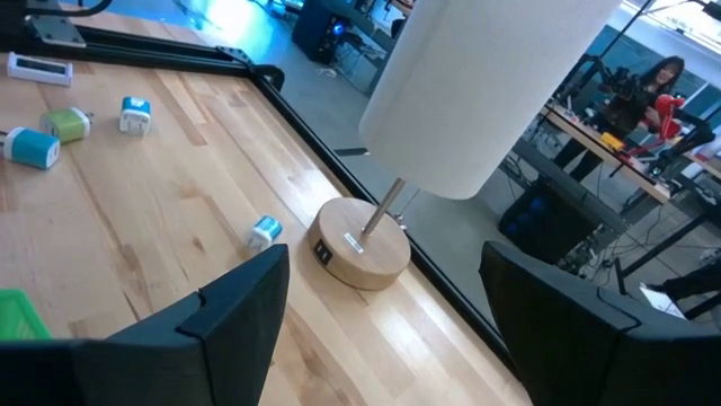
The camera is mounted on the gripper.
Distance from the claw tips to the green basket located at x=20, y=323 is estimated at 10.6 inches.
